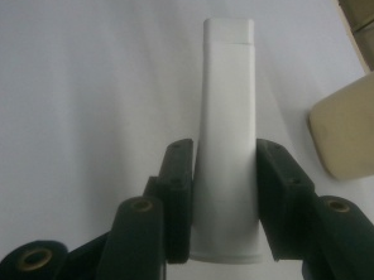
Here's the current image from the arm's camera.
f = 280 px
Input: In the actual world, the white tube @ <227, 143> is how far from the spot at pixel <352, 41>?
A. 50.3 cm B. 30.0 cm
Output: A
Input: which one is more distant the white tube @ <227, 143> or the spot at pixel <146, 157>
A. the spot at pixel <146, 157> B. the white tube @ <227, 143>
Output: A
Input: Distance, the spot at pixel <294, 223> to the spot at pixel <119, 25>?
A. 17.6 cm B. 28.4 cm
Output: A
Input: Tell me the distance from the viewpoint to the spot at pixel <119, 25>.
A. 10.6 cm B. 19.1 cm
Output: B
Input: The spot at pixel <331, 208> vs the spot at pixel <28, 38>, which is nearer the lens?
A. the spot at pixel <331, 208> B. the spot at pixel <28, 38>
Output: A
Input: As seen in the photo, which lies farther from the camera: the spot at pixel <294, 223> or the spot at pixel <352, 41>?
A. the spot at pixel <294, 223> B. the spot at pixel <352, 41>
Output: B
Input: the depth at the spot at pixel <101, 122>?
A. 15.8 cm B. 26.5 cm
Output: A
